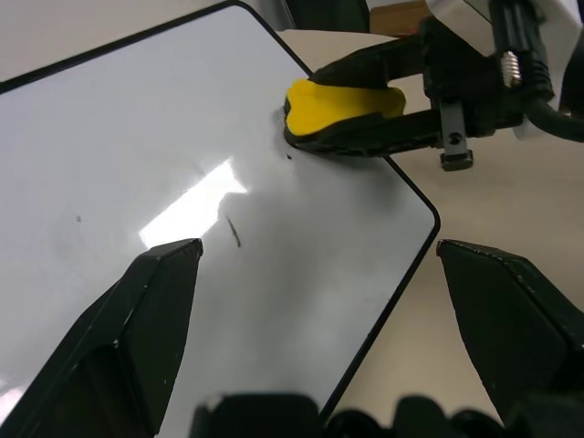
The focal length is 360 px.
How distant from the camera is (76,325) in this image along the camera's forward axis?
63 mm

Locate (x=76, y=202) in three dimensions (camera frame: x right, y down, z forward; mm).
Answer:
(-86, -8, 142)

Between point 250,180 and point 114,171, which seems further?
point 250,180

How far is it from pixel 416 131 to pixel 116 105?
0.138 m

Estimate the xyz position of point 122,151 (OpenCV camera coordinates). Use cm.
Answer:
(-7.4, -3.1, 15.7)

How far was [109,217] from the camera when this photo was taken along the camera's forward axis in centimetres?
14.5

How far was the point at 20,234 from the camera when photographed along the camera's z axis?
0.425 feet

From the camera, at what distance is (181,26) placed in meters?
0.195

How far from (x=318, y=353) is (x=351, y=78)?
0.468 ft

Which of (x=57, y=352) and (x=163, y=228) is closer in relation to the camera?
(x=57, y=352)

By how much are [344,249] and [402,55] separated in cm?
10.5

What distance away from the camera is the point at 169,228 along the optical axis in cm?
15.4

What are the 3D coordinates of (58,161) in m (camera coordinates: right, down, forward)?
(-0.094, -0.024, 0.144)

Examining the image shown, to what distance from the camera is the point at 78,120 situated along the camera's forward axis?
152 mm

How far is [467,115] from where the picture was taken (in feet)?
0.515

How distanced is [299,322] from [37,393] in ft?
0.398

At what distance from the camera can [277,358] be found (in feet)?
0.508

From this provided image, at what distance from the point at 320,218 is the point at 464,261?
0.105 m

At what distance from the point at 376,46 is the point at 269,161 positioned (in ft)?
0.270

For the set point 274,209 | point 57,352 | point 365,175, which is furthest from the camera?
point 365,175

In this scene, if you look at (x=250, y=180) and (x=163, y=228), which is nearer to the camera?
(x=163, y=228)

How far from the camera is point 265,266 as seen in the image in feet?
0.550

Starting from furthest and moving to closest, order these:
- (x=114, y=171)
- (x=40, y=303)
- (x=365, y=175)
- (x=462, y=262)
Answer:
(x=365, y=175) → (x=114, y=171) → (x=40, y=303) → (x=462, y=262)
